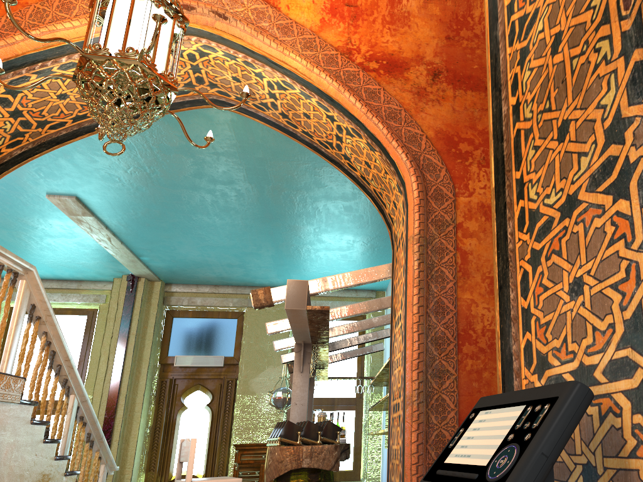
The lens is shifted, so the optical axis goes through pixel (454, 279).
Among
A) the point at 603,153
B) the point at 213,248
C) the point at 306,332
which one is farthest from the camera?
the point at 213,248

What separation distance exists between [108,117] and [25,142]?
2.51 meters

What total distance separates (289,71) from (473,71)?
1.49 metres

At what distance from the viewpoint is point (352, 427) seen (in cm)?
1100

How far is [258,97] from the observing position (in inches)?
189

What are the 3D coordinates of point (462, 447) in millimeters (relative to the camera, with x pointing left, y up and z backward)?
(-34, -384, -1223)

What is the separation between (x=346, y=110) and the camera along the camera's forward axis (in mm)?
4234

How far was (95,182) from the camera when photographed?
6.66 meters

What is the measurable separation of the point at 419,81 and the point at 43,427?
552 centimetres

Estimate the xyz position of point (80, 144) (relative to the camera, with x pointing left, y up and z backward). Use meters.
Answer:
(4.06, 1.47, -5.83)

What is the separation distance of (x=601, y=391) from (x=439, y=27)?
163 inches

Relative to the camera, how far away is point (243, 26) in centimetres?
406

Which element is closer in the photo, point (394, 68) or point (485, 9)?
point (485, 9)

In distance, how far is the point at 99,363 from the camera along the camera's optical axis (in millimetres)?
9960

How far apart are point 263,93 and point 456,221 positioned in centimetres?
218

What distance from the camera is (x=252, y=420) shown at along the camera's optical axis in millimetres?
10536

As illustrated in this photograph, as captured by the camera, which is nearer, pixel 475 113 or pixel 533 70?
pixel 533 70

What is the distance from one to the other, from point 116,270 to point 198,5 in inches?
299

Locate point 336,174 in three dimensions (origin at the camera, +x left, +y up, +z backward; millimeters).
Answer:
(1432, 1298, -6638)

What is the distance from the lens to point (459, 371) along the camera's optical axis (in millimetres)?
3759

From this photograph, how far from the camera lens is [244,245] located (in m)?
8.89

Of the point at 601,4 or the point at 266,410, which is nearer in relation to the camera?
the point at 601,4

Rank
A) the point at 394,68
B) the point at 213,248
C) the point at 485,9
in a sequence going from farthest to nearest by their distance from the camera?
the point at 213,248 > the point at 394,68 > the point at 485,9
